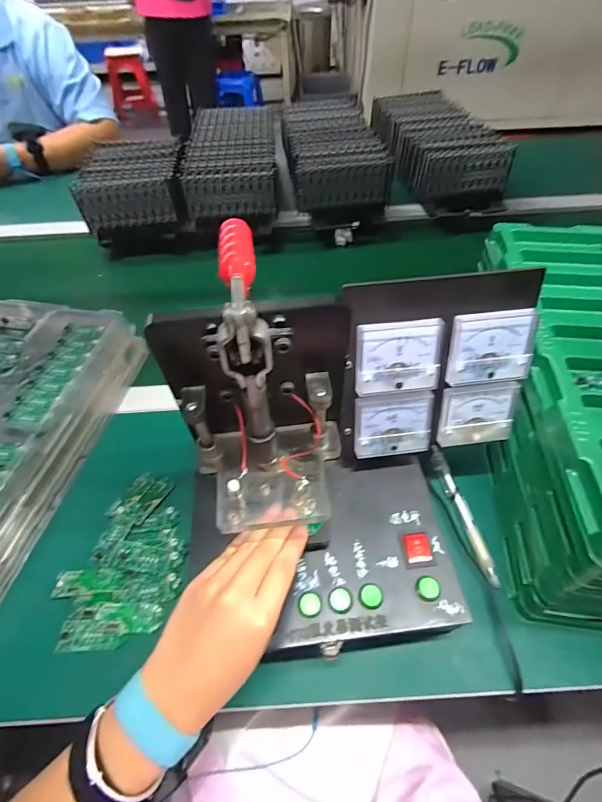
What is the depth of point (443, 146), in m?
0.760
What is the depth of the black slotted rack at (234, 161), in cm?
78.7
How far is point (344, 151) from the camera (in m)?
0.753
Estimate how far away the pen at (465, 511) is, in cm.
38.9
